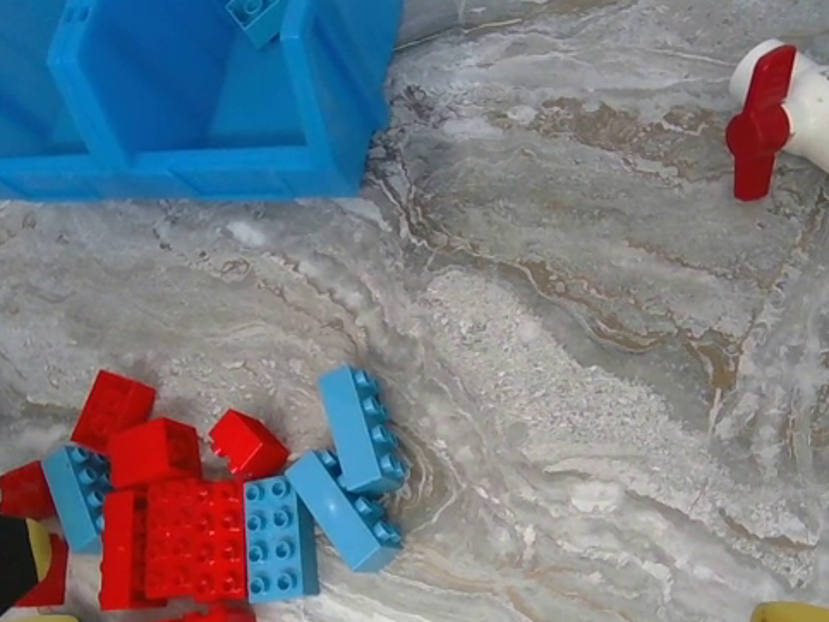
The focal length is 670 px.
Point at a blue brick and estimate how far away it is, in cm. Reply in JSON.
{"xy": [282, 571], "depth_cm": 34.4}
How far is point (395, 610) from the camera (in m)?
0.339
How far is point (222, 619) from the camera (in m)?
0.336
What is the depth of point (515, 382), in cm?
35.1
